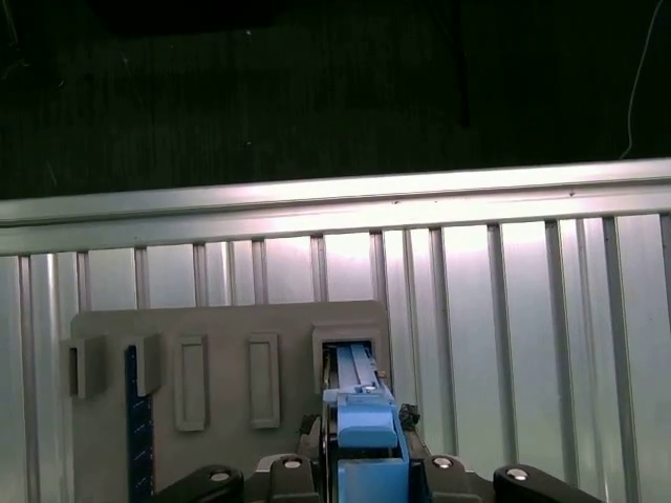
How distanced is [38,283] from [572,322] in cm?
36.2

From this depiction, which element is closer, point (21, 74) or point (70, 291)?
point (70, 291)

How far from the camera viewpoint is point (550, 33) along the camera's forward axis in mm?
1124

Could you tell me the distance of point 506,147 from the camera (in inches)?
43.67

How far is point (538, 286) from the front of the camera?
27.9 cm

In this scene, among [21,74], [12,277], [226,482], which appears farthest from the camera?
[21,74]

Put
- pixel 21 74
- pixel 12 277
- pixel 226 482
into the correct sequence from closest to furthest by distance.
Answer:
1. pixel 226 482
2. pixel 12 277
3. pixel 21 74

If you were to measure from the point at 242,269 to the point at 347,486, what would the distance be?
0.606ft

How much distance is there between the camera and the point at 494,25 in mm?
1119

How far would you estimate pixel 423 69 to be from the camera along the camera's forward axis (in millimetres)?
1105

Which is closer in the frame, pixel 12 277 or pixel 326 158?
pixel 12 277

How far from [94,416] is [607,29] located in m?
1.449

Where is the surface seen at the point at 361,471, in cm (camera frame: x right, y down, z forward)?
(0.7, 5.9, 11.4)

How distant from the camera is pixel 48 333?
0.901ft

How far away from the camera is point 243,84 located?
1.095m

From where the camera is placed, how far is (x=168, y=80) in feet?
3.583

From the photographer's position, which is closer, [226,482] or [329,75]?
[226,482]

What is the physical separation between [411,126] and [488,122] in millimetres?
208

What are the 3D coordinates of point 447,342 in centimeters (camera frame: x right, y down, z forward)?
(7.5, 5.8, 27.9)

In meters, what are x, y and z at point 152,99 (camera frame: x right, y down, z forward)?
(-0.486, -0.417, 1.091)

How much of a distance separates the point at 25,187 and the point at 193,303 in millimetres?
1112

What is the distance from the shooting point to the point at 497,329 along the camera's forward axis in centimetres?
27.9

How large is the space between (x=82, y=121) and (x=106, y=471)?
109.6cm
